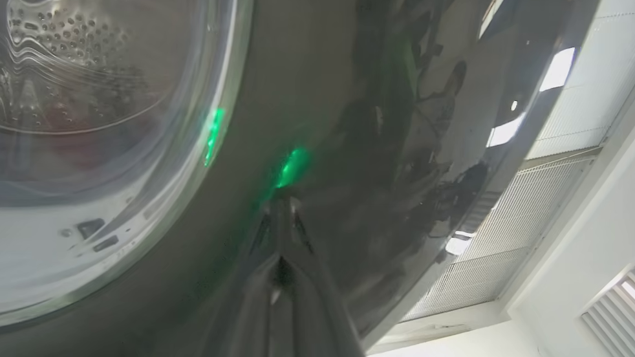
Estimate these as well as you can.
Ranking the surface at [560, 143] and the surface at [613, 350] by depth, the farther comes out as the surface at [613, 350].
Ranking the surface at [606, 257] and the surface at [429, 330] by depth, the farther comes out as the surface at [429, 330].
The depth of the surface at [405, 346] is 2.44 metres.
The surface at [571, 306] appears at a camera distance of 2.26 metres.
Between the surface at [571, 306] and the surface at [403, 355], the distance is 1.14 metres.
